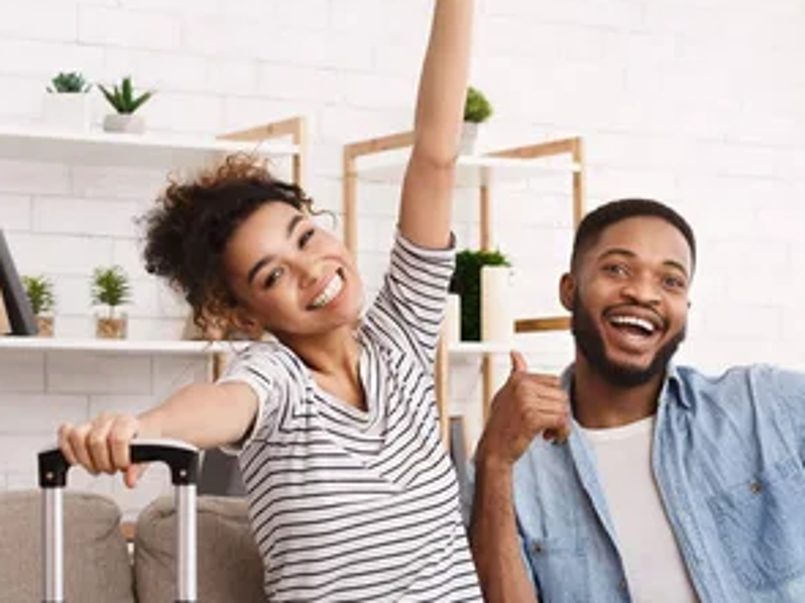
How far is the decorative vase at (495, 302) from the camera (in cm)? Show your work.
Edges: (497, 265), (497, 348)
Actual size ~ 19.4 cm
Apparent size = 348 - 265 = 83 px
Focal length ~ 2140 px
Distance from the camera = focal length * actual size / apparent size = 2140 * 19.4 / 83 = 500.2 cm
